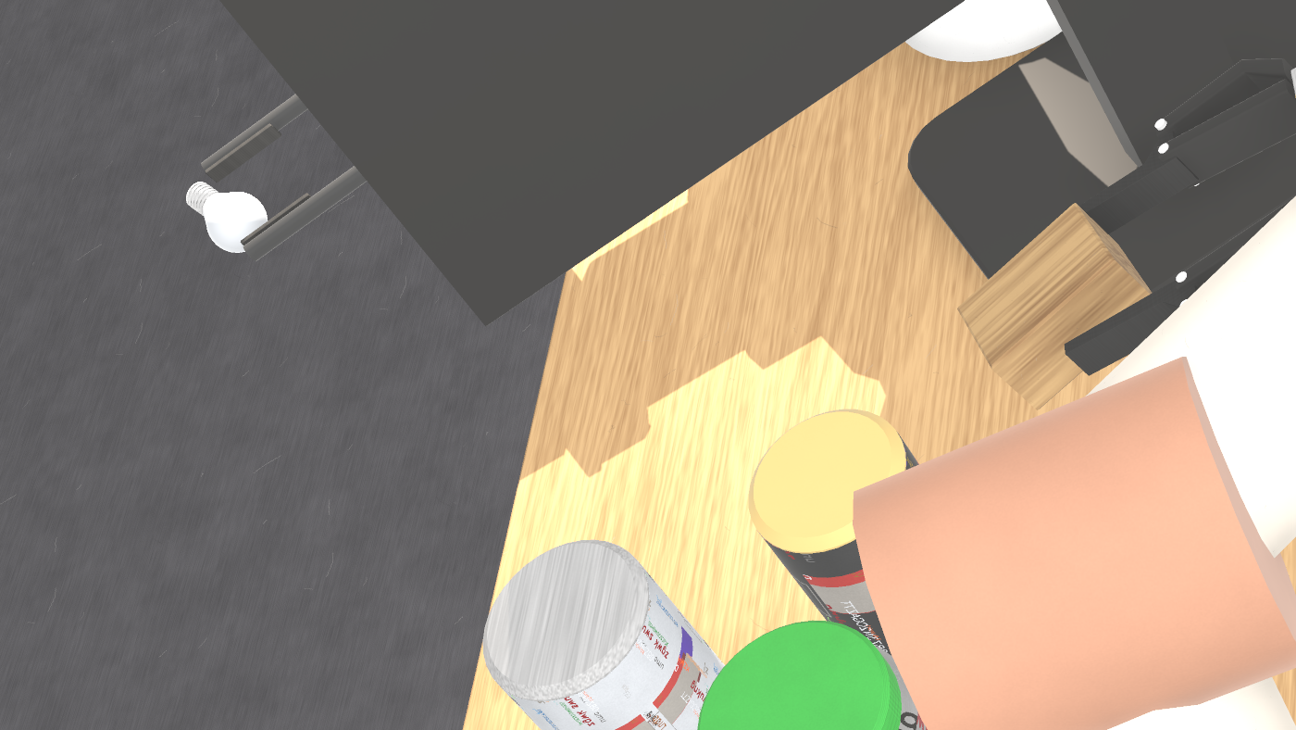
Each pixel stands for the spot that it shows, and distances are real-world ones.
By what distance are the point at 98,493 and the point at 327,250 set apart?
13.09 inches

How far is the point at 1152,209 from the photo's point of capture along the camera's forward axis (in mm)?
1288

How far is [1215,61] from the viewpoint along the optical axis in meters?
1.267

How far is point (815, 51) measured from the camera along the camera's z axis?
1.218 meters

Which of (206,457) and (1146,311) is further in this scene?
(206,457)

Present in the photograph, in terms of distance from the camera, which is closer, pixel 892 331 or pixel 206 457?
pixel 892 331

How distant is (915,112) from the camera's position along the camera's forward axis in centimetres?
140.5

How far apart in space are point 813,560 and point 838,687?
72 millimetres

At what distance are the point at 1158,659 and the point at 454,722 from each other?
5.684 feet

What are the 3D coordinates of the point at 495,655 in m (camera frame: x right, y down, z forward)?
(-0.061, 0.115, 1.169)

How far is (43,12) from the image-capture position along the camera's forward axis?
3.460 m

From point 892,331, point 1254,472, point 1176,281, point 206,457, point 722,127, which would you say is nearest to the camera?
point 1254,472

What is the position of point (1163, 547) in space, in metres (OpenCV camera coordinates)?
(0.143, 0.051, 0.816)

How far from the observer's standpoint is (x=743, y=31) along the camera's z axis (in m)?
1.198

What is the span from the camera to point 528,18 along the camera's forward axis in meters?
1.156

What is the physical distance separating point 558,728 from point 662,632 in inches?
2.24

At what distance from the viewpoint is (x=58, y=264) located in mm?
3157
